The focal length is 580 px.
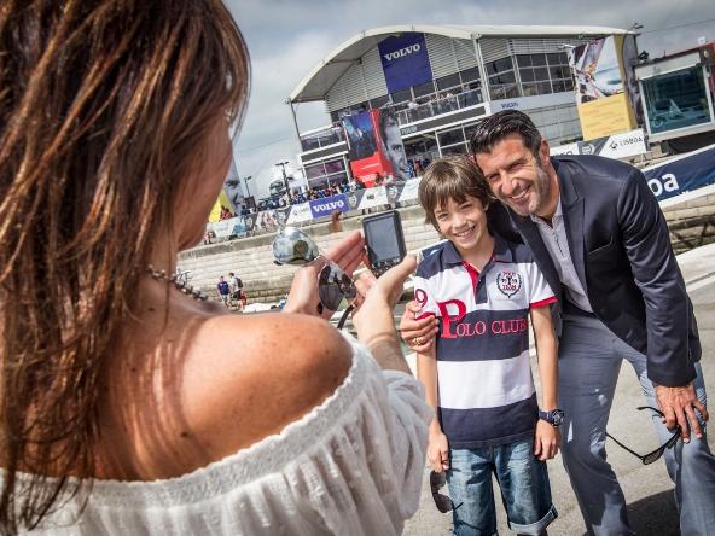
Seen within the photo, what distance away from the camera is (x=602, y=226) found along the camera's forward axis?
8.09 ft

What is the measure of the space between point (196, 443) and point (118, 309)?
22 cm

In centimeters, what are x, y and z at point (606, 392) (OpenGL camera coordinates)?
(118, -59, -273)

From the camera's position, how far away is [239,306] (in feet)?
76.9

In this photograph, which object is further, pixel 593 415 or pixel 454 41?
pixel 454 41

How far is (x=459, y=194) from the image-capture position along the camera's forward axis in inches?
104

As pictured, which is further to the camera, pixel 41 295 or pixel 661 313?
pixel 661 313

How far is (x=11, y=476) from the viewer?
2.88 feet

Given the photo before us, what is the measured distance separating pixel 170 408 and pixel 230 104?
19.0 inches

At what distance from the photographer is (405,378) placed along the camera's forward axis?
1.17m

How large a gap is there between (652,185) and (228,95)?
41.8 feet

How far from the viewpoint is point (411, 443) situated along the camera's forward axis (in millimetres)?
1067

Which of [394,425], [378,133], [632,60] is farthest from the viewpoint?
[378,133]

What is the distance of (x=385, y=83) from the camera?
43622 mm

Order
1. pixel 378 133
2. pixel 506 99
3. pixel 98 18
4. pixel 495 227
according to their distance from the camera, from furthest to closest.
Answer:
1. pixel 506 99
2. pixel 378 133
3. pixel 495 227
4. pixel 98 18

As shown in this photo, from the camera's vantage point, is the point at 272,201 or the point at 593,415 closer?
the point at 593,415

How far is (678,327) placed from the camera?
235cm

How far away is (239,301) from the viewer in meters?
23.5

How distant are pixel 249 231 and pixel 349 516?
97.3 feet

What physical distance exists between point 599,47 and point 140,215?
23.4 metres

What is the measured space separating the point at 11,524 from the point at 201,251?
3030 centimetres

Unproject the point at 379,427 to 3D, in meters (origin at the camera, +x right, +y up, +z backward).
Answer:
(0.04, -0.26, -0.96)

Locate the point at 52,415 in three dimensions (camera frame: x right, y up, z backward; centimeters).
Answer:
(-43, -21, -83)
